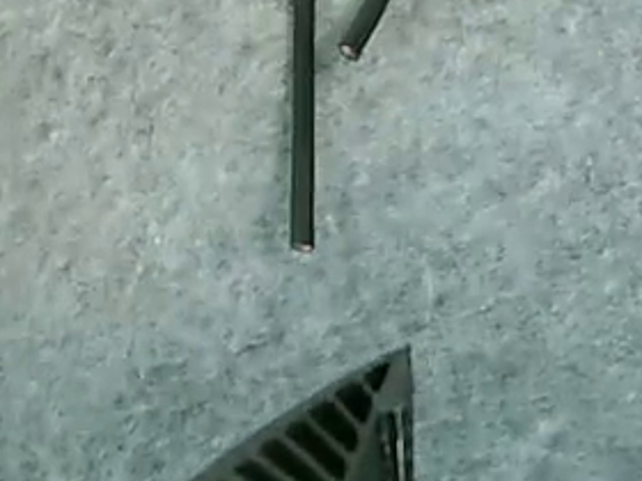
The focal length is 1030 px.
Pixel (468, 104) and pixel (406, 376): distance? [cm] No need to be exact.
11 cm
How far does pixel (76, 312) sit from pixel (468, 434)? [cm] No need to be exact.
10 cm
How far does pixel (468, 434) lie from the point of view of this shot? [cm] No need to be exact.
21 cm
Estimate how far from the lens pixel (406, 376) is. [cm] No need to be exact.
13 cm
